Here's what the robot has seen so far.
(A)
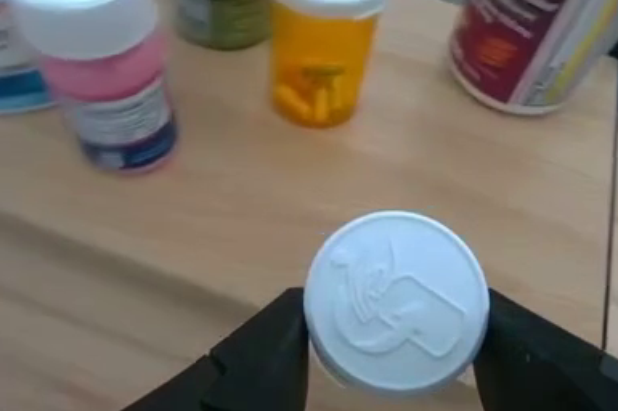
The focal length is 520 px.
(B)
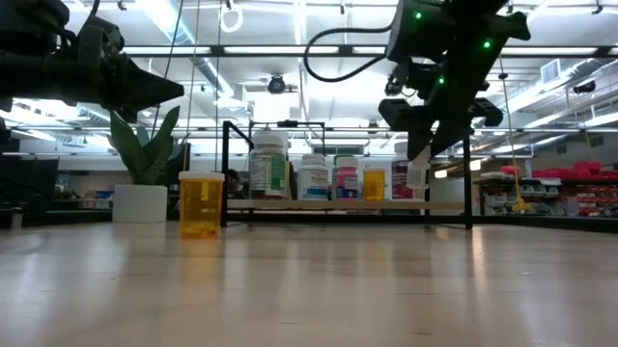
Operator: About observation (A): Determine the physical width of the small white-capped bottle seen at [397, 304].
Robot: around 3.3 cm
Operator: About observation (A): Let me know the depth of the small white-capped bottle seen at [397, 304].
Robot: around 9.1 cm
